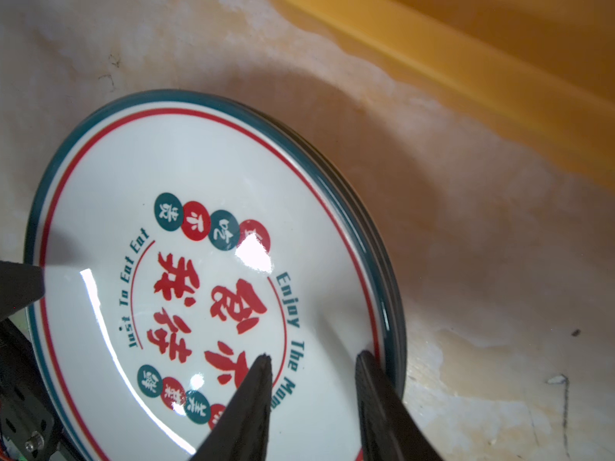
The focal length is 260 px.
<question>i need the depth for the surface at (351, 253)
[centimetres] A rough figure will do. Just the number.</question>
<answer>9</answer>
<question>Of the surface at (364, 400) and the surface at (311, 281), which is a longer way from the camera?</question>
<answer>surface at (311, 281)</answer>
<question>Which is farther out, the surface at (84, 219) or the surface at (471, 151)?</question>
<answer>surface at (84, 219)</answer>
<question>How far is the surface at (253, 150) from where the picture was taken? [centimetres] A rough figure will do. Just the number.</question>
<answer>10</answer>
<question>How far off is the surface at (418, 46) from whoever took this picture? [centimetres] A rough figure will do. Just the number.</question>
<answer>11</answer>
